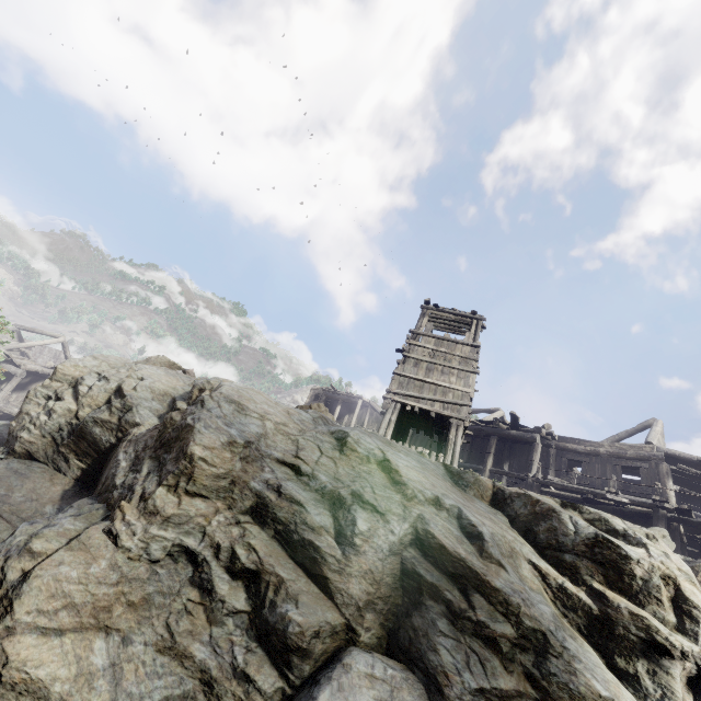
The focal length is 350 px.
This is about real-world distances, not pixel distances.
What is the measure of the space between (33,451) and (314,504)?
8.57 m

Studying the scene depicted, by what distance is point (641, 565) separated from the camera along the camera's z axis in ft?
21.4

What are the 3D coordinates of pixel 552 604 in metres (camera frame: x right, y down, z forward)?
(3.84, 4.82, 6.66)

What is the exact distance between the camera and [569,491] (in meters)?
17.8

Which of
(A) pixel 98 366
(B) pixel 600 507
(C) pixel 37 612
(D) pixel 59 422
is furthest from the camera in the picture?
(B) pixel 600 507

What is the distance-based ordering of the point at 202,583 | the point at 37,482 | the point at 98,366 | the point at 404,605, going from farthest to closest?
the point at 98,366 > the point at 37,482 > the point at 404,605 > the point at 202,583

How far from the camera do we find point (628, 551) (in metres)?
6.65

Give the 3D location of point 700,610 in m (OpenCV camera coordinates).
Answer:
(6.06, 4.50, 6.07)

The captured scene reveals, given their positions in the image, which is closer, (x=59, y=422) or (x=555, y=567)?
(x=555, y=567)

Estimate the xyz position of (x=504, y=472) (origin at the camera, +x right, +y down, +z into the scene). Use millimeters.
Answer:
(8123, 6446, 18500)

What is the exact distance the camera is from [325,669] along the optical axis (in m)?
4.74

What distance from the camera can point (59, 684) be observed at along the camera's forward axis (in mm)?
4008

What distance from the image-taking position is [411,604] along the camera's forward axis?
584 cm

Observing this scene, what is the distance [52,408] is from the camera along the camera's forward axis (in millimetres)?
9891

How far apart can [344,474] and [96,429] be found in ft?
22.5

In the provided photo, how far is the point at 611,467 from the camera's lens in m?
17.7

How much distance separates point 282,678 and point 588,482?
61.4ft

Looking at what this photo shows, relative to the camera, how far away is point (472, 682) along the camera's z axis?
4805 millimetres

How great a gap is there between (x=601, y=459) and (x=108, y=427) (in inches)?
851

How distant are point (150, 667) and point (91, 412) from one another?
7.20 metres

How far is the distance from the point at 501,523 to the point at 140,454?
7800 mm

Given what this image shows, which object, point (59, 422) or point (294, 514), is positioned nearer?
point (294, 514)

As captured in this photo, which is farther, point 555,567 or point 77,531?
point 555,567
